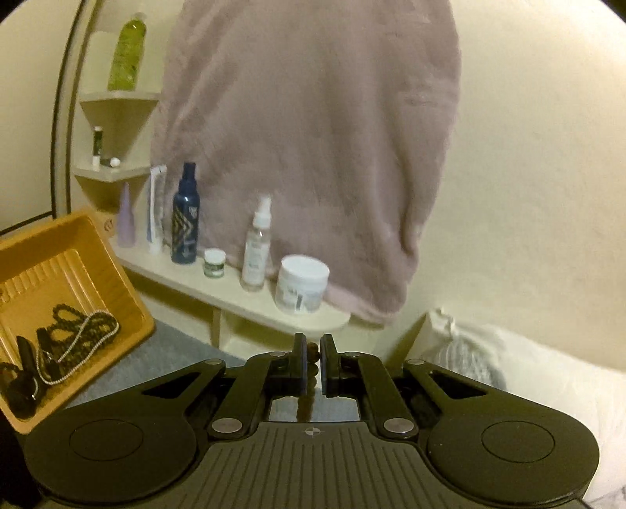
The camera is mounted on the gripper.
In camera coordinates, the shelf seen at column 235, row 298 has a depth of 378 mm.
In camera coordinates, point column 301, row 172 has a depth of 360 mm.
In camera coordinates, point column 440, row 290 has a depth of 420 mm.
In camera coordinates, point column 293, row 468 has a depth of 45 mm.
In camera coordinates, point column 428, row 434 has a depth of 53 mm.
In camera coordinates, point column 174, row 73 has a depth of 337 mm.
